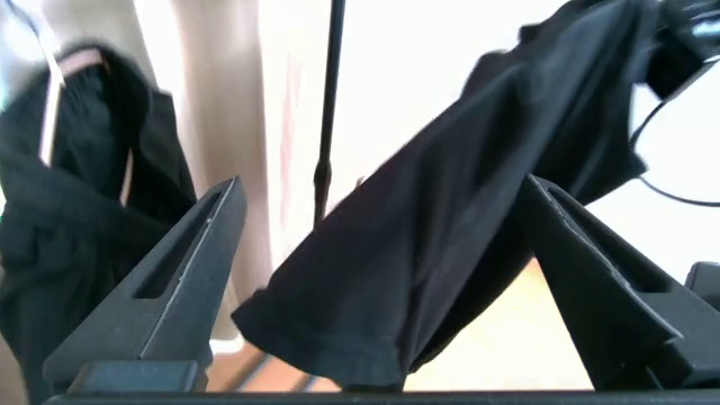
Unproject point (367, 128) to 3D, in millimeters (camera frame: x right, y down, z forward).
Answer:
(35, -205, 1019)

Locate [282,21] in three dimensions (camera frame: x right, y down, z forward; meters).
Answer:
(-0.126, -0.317, 0.635)

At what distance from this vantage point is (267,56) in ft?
2.165

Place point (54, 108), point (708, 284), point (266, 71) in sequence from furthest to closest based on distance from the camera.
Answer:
point (266, 71) > point (708, 284) > point (54, 108)

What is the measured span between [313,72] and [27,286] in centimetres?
64.2

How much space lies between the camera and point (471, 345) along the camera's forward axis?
4.422ft

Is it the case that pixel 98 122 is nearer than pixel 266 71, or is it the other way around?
pixel 98 122

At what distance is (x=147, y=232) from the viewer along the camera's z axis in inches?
11.27

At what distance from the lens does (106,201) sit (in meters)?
0.253

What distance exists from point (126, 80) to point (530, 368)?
149.0 centimetres

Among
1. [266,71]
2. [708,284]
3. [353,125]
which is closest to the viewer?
[708,284]

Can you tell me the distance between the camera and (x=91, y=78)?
0.340m

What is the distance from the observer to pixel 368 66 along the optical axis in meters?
0.872

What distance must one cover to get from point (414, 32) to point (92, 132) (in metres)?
0.783

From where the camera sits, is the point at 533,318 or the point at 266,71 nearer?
the point at 266,71

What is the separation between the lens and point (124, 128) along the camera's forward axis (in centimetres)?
37.6

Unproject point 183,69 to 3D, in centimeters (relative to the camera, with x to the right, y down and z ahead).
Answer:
(-26.4, -20.5, 55.7)

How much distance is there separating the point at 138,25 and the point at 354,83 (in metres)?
0.494

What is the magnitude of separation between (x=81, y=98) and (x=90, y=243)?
16.3 centimetres

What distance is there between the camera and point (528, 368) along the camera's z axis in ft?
4.311

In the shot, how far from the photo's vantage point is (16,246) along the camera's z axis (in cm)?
20.0

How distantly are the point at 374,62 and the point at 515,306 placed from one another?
1173mm

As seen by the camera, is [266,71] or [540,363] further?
[540,363]
